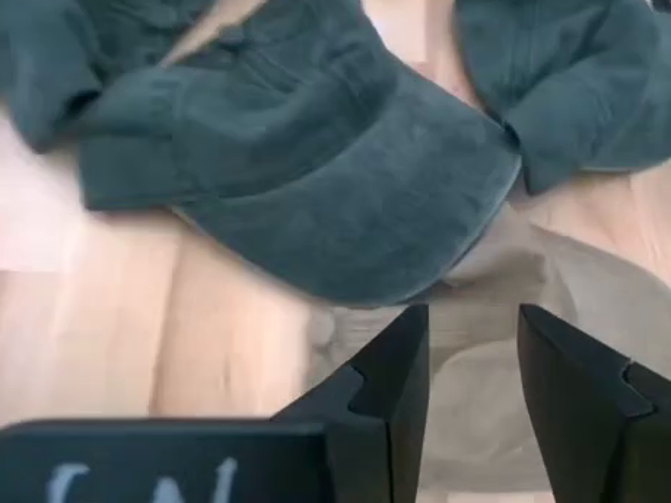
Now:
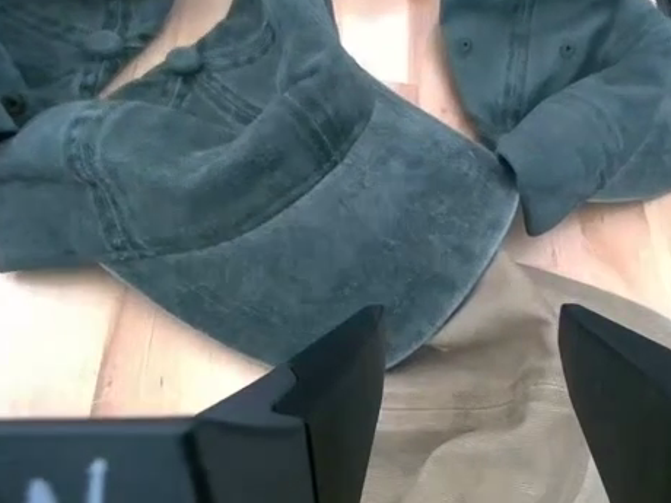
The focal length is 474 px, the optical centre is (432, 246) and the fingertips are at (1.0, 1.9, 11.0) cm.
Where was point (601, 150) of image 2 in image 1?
[593, 124]
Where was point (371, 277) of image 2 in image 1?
[397, 221]
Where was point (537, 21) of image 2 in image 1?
[540, 9]
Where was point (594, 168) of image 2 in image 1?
[586, 139]
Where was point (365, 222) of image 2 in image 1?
[393, 175]
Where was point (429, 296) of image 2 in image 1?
[446, 238]
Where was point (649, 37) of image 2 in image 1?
[638, 26]
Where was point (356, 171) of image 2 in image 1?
[386, 132]
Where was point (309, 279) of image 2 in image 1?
[346, 221]
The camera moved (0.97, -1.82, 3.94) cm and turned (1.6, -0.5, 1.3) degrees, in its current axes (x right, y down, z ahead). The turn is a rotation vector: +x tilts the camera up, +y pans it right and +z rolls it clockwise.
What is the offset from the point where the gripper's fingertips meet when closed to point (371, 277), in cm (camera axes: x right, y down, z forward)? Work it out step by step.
Same point in image 1: (397, 221)
Lens distortion: small
With the camera's turn undone = (397, 221) rotated by (-1.6, 0.5, -1.3) degrees = (401, 235)
Parallax in y = 235 − 277 = -42 px
Pixels from centre = 235 − 246 = -11 px
Depth = (focal length × move down − pixels from centre × move ahead) / parallax = (474 × (-1.82) − (-11) × 3.94) / (-42) = (-862.68 − (-43.34)) / (-42) = -819.34 / (-42) = 19.5 cm
Right of the camera = (x − centre x) × depth / focal length = (371 − 432) × 19.5 / 474 = -2.5 cm
Down from the camera = (y − centre y) × depth / focal length = (277 − 246) × 19.5 / 474 = 1.3 cm
From the fingertips = (right, down, depth) − fingertips = (-2.5, 1.3, 19.5) − (1.0, 1.9, 11.0) = (-3.5, -0.6, 8.5) cm
Between the fingers? no
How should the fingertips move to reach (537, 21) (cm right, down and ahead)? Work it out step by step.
Same point in image 1: (540, 9)
Lens distortion: small
With the camera's turn undone = (540, 9) rotated by (-1.6, 0.5, -1.3) degrees = (538, 22)
Parallax in x = 538 − 537 = 1 px, too small to triangulate
Estimated depth ≈ 28.5 cm
Right of the camera ≈ 6.4 cm
Down from the camera ≈ -13.7 cm
From the fingertips = (right, down, depth) − fingertips = (6.4, -13.7, 28.5) − (1.0, 1.9, 11.0) = (5.4, -15.6, 17.5) cm
Between the fingers? no
